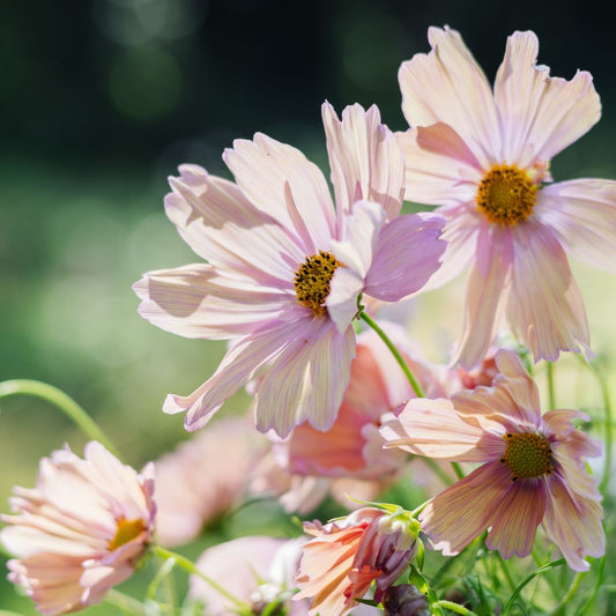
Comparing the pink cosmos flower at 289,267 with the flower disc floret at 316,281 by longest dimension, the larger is the pink cosmos flower.
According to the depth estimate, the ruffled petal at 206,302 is 12 inches from the camera.
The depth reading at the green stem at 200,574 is 12 inches.
